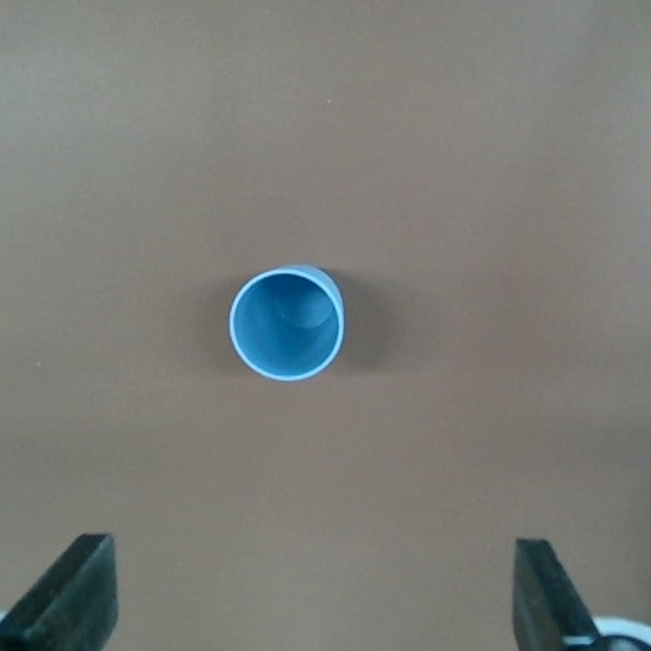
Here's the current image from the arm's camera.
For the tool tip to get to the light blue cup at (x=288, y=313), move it 2.0 inches to the left, 0.3 inches up and 16.3 inches forward.
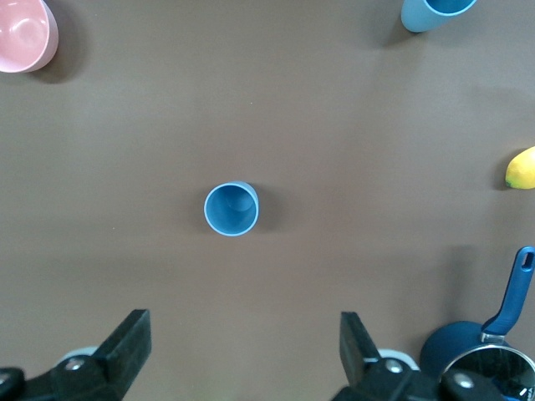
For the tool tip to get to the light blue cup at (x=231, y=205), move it 2.1 inches to the left, 0.2 inches up and 16.3 inches forward.
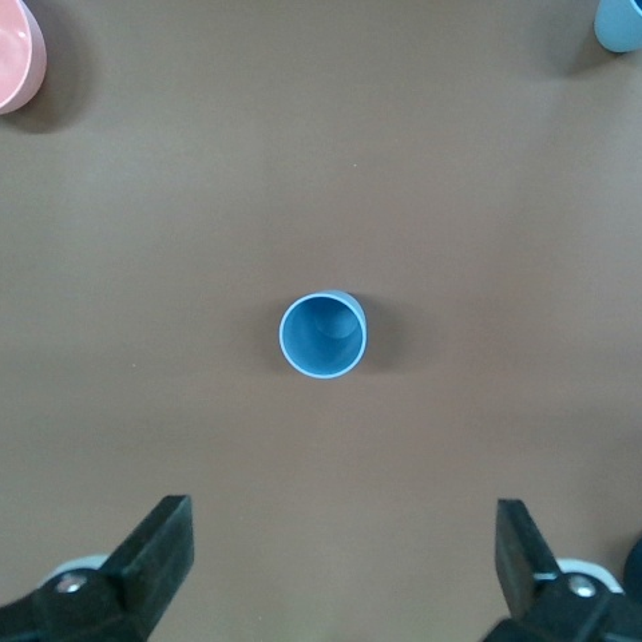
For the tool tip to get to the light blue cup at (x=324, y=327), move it 2.0 inches to the left, 0.3 inches up and 16.3 inches forward.
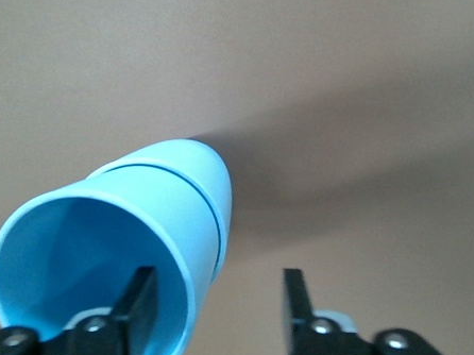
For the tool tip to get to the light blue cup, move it 0.9 inches to the left, 1.5 inches up and 0.6 inches back.
